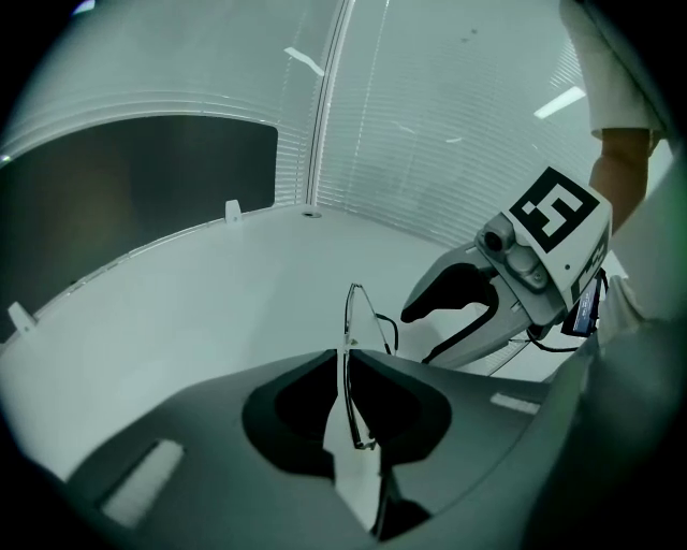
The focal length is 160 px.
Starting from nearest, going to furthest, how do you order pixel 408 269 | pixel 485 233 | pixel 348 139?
pixel 485 233 < pixel 408 269 < pixel 348 139

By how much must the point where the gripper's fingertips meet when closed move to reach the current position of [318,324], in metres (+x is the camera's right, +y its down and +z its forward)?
(-0.038, 0.009, 0.074)

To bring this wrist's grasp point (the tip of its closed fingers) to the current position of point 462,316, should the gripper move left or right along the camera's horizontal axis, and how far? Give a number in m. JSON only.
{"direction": "right", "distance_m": 0.193}

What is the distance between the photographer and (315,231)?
400mm

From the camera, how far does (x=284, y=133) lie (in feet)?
1.36

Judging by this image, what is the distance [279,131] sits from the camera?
39.5 centimetres

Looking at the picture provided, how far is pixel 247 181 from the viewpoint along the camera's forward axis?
356mm

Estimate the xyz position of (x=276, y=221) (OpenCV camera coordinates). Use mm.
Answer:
(-185, -138, 413)

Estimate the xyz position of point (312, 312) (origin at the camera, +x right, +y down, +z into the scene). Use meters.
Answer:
(-0.039, 0.050, 0.197)

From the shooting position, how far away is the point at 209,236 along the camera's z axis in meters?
0.29

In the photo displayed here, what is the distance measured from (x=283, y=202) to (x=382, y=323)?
55.3 cm

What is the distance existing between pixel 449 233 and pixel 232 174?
2.137 feet

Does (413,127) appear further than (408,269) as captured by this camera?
Yes

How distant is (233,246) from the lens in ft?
0.91

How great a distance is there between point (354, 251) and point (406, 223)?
0.973 ft

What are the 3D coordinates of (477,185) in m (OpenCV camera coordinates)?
(0.412, -0.270, 0.381)

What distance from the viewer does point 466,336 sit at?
10.6cm

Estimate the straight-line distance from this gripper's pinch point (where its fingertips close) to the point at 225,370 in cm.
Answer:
12.4

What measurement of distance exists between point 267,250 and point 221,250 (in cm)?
8.9

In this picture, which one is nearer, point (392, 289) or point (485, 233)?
point (485, 233)

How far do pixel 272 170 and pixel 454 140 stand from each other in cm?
56.4

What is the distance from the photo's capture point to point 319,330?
0.18 m

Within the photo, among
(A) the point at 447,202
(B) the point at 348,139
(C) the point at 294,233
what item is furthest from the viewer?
(B) the point at 348,139

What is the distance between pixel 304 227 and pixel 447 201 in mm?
450

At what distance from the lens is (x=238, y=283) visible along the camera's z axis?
0.21 m

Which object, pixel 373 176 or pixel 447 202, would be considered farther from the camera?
pixel 373 176

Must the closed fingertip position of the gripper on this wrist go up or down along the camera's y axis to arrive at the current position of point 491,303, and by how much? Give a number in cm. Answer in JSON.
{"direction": "up", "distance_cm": 2.8}
